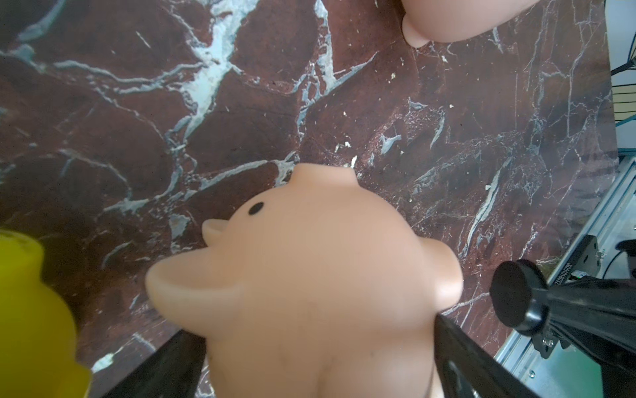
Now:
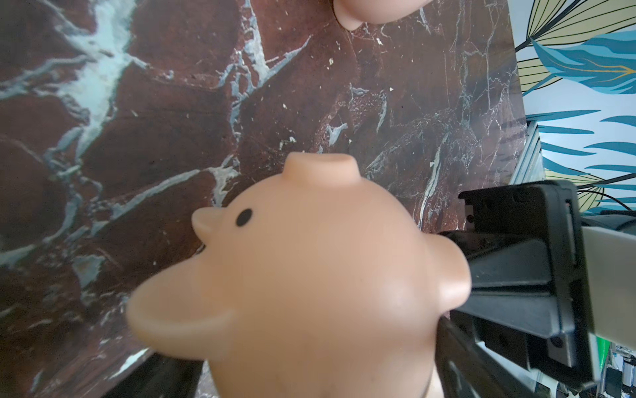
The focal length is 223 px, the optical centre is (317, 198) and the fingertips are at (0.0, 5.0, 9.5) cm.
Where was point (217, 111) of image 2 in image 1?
[288, 113]
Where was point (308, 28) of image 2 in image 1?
[375, 45]
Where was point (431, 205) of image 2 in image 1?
[482, 230]
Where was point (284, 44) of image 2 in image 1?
[351, 58]
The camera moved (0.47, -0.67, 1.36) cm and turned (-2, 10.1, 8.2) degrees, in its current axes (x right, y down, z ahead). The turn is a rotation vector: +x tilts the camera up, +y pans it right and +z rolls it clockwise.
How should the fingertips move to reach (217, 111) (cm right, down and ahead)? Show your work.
Match in image 1: (288, 113)
Lens distortion: small
Without the rotation = (288, 113) rotated by (2, -10.1, -8.2) degrees = (233, 108)
Parallax in x = 233 - 217 = 16 px
Pixels from centre = 233 - 317 = -84 px
Depth = (focal length · move right - pixels from centre · move ahead) / parallax = (223 · 0.47 - (-84) · 1.36) / 16 = (104.81 - (-114.24)) / 16 = 219.05 / 16 = 13.7 cm
Right of the camera ≈ -6.1 cm
Down from the camera ≈ -5.0 cm
Offset = (right, down, depth) - fingertips = (-6.1, -5.0, 13.7) - (0.0, 5.0, 9.5) = (-6.1, -10.0, 4.2) cm
Is that point where the fingertips would close? no
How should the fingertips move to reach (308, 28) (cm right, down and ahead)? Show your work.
Match in image 1: (375, 45)
Lens distortion: small
Without the rotation = (375, 45) rotated by (2, -10.1, -8.2) degrees = (313, 33)
Parallax in x = 313 - 308 = 5 px, too small to triangulate
Estimated depth ≈ 16.3 cm
Right of the camera ≈ -0.6 cm
Down from the camera ≈ -11.6 cm
Offset = (right, down, depth) - fingertips = (-0.6, -11.6, 16.3) - (0.0, 5.0, 9.5) = (-0.6, -16.6, 6.8) cm
Is that point where the fingertips would close? no
